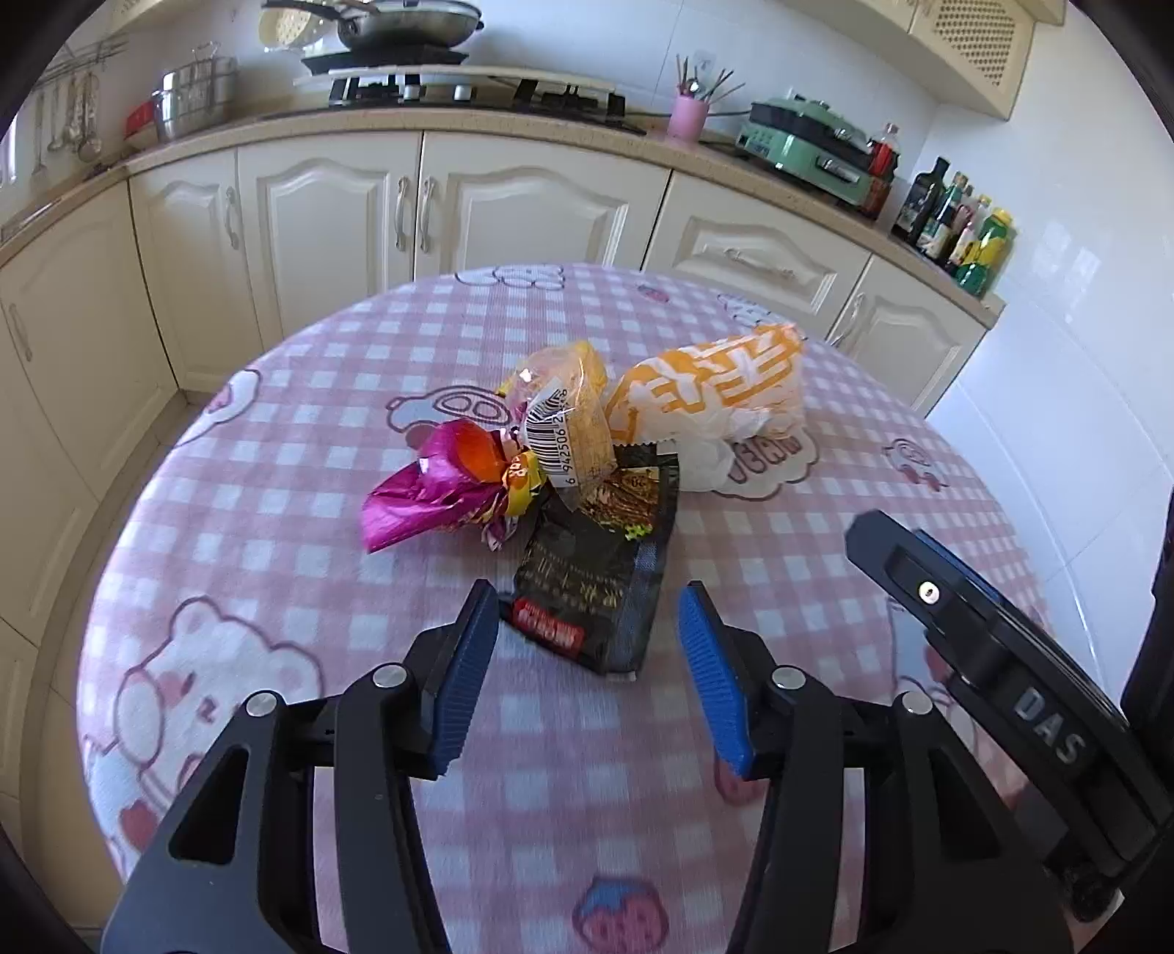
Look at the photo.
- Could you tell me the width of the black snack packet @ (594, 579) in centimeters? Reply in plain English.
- 4.5 centimetres, roughly.
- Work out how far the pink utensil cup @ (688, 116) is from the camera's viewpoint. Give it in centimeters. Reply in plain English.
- 79.9 centimetres.
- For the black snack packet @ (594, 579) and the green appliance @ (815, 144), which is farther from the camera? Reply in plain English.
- Probably the green appliance.
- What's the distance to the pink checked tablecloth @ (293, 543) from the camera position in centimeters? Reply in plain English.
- Looks like 13.9 centimetres.
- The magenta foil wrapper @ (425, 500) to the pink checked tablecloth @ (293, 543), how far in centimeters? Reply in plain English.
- 5.8 centimetres or so.
